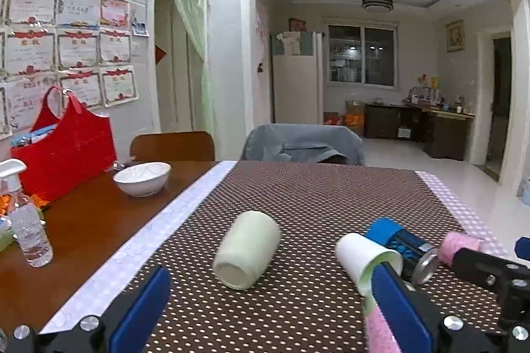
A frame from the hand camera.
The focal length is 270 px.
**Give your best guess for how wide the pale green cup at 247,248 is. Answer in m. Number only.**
0.075

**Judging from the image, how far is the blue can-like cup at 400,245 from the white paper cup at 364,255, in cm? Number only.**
6.6

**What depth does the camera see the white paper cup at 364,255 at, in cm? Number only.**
34.1

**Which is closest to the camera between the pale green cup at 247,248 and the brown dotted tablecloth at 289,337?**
brown dotted tablecloth

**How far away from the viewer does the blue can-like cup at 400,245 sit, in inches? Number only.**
14.1

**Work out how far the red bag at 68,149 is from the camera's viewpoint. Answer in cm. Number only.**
67.7

